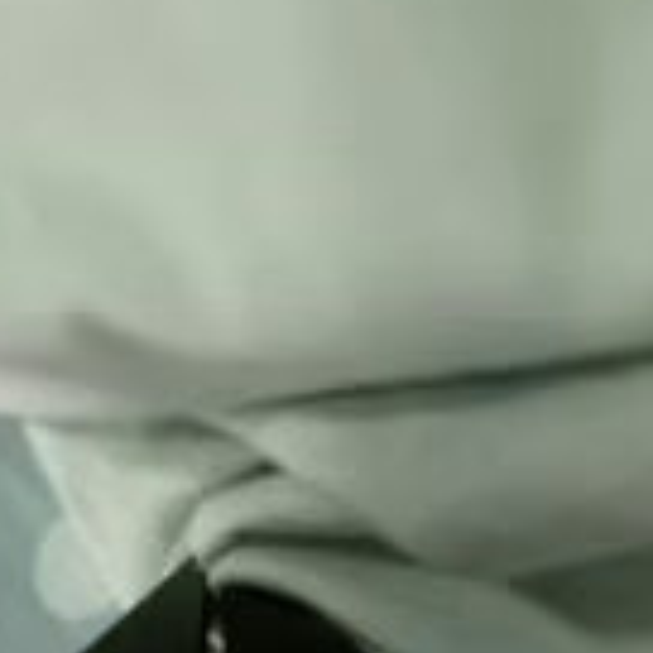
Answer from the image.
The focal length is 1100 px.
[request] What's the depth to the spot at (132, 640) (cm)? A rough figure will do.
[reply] The spot at (132, 640) sits 15 centimeters from the camera.
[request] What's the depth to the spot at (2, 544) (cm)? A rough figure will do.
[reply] The spot at (2, 544) sits 29 centimeters from the camera.
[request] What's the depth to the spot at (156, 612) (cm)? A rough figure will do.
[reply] The spot at (156, 612) sits 16 centimeters from the camera.
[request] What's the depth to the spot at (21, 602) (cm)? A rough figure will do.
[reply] The spot at (21, 602) sits 29 centimeters from the camera.
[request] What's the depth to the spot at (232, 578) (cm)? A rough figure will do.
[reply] The spot at (232, 578) sits 18 centimeters from the camera.
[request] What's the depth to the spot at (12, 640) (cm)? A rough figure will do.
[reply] The spot at (12, 640) sits 31 centimeters from the camera.
